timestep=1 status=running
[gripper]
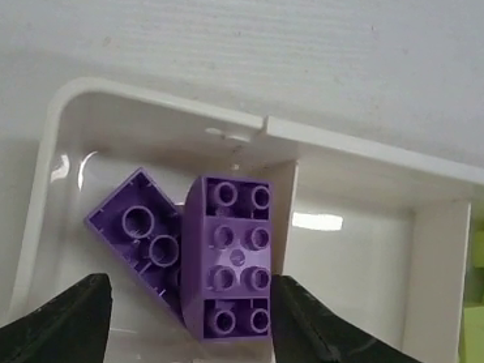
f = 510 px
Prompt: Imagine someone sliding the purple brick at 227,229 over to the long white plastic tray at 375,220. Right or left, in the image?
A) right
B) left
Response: A

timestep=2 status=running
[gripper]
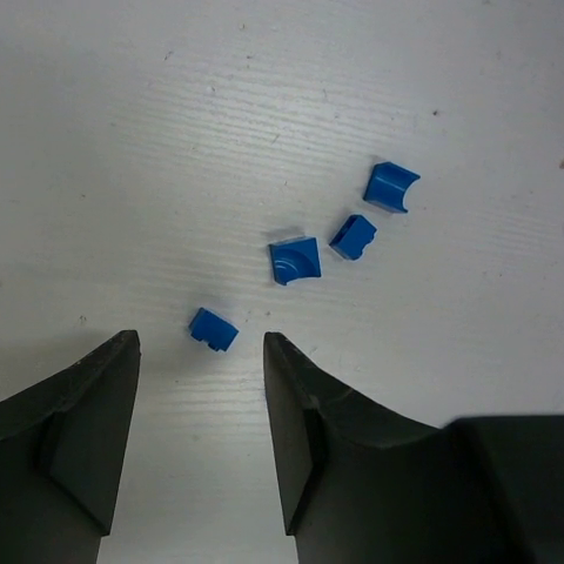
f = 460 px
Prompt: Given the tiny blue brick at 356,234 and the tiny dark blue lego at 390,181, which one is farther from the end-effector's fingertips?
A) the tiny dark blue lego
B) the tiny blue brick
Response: A

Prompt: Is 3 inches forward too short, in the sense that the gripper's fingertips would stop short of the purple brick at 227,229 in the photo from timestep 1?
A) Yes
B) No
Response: B

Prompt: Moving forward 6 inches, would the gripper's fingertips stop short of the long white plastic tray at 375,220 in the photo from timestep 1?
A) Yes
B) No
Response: B

